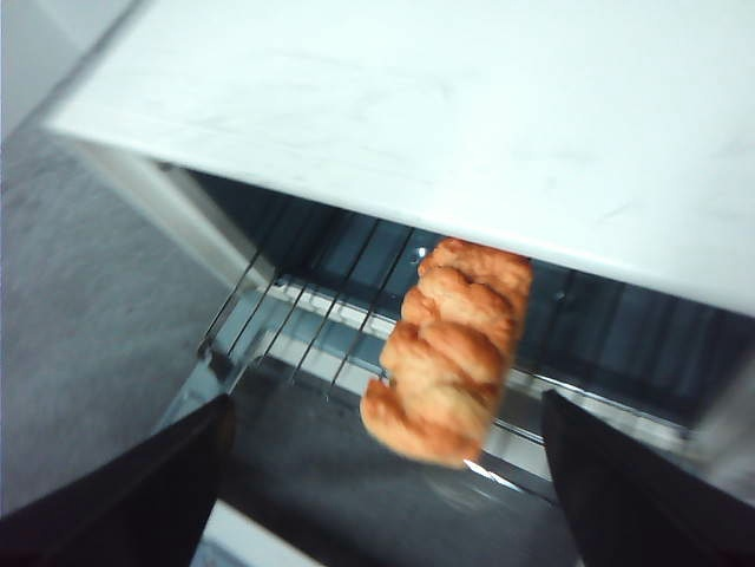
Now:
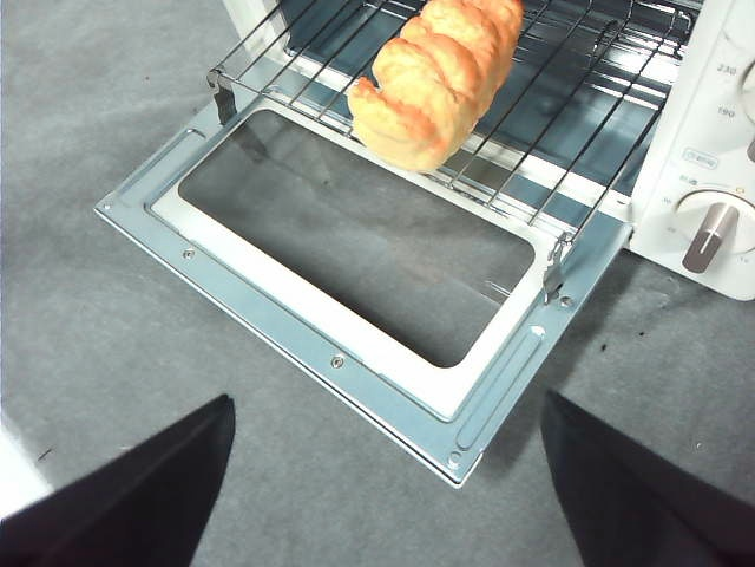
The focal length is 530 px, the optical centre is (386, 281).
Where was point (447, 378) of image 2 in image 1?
out of view
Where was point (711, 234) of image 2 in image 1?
out of view
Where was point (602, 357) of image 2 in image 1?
out of view
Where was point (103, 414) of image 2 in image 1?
out of view
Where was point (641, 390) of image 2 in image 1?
out of view
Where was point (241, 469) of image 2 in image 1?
out of view
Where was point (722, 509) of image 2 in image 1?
on the gripper
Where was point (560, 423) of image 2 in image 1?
on the gripper
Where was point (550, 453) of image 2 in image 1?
on the gripper
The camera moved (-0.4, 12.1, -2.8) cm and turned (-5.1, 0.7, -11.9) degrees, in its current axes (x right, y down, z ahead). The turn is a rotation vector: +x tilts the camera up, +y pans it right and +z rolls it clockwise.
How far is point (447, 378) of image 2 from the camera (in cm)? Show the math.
In image 1: out of view, so can't triangulate
Depth by eye ≈ 25.3 cm
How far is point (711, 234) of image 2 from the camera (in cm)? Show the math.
In image 1: out of view, so can't triangulate
Depth by eye ≈ 22.0 cm
